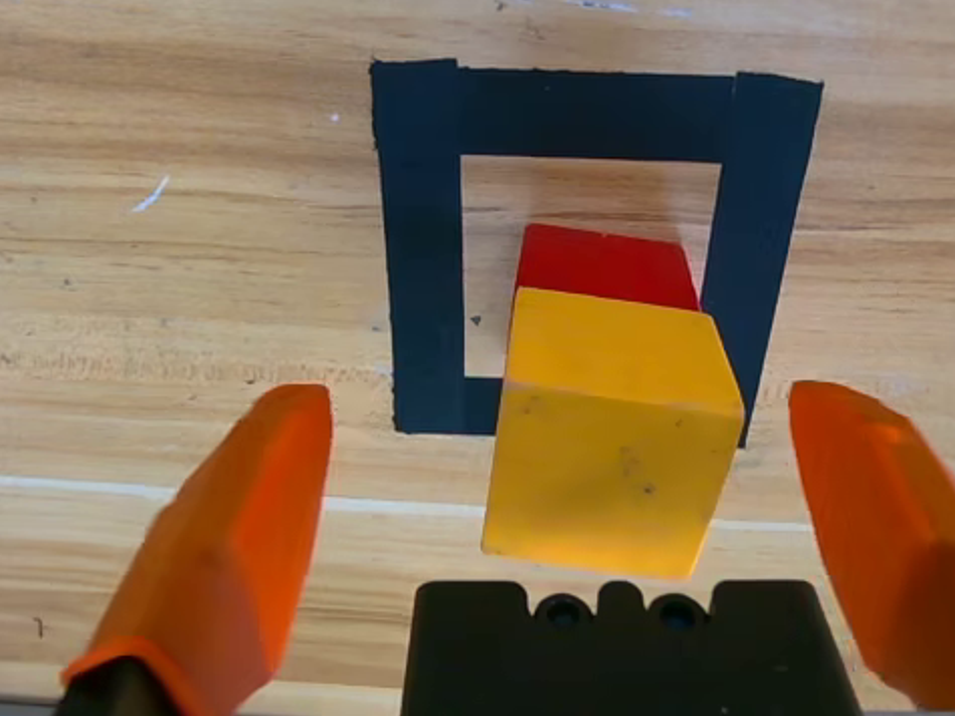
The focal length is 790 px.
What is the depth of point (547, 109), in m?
0.183
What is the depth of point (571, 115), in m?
0.183
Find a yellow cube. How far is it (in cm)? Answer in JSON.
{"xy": [622, 411], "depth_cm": 13.0}
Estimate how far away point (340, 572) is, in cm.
26.4
